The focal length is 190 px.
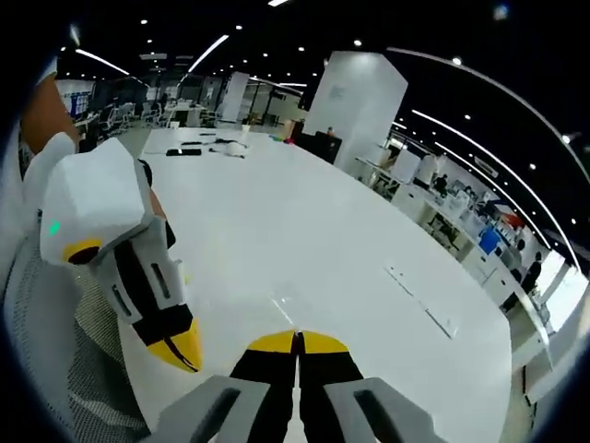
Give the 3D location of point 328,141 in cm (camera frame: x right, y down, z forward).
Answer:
(42.2, -120.7, 226.0)

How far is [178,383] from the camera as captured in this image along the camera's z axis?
150 millimetres

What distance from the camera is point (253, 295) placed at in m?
0.299

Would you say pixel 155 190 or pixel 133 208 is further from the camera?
pixel 155 190

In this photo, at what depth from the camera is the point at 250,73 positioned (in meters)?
4.290

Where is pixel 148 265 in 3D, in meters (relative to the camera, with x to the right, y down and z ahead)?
(-0.102, 0.020, 0.107)

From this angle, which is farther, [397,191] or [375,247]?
[397,191]

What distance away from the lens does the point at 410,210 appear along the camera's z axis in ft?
6.388

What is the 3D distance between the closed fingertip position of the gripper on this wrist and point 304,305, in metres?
0.198

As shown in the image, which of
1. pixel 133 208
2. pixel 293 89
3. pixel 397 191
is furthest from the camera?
pixel 293 89

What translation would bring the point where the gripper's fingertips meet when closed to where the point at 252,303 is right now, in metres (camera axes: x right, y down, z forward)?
(-0.079, 0.049, 0.159)

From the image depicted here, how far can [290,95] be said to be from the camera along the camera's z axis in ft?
15.393

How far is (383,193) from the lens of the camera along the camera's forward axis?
3.545 meters

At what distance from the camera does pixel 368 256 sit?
19.61 inches

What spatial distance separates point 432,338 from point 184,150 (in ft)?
3.565

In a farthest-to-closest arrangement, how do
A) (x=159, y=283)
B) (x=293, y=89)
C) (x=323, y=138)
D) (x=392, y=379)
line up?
(x=293, y=89), (x=323, y=138), (x=392, y=379), (x=159, y=283)

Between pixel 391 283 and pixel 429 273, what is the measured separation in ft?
0.775

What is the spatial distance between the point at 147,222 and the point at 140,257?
0.027 m

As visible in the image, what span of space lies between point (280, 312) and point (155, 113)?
4905 mm

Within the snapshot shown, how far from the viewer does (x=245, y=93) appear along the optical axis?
4537 millimetres

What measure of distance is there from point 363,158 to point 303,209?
225.3 cm

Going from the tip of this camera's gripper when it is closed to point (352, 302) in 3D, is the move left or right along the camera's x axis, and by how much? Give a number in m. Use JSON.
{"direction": "right", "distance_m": 0.099}

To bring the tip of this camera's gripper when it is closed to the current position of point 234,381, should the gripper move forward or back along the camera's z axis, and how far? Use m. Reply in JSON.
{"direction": "back", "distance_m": 0.078}

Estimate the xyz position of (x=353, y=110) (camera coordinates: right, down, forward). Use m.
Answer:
(0.752, -1.636, 2.069)

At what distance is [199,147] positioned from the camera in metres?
0.797

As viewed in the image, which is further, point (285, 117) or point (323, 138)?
point (285, 117)

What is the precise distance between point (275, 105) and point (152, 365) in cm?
617.1
